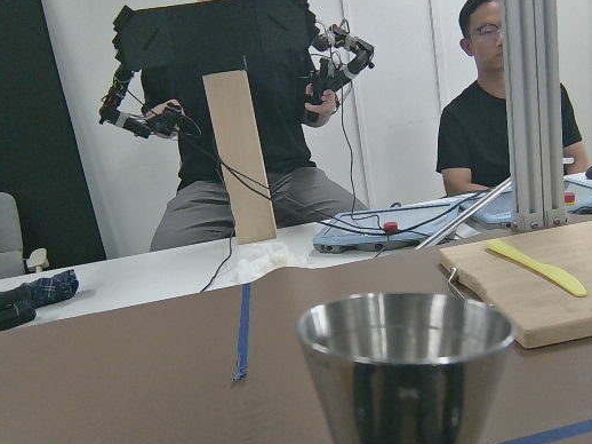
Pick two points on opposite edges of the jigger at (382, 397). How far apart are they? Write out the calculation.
Physical span ~ 5.0 cm
Edge pixels: (318, 397), (493, 397)
Apparent span = 493 - 318 = 175 px
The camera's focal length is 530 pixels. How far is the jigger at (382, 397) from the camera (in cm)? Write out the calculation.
Depth = focal length * physical span / apparent span = 530 * 5.0 / 175 = 15.1 cm
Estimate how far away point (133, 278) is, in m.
1.127
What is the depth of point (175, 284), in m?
1.051
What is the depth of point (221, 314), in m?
0.593
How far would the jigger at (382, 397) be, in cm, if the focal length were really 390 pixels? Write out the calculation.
Depth = focal length * physical span / apparent span = 390 * 5.0 / 175 = 11.1 cm
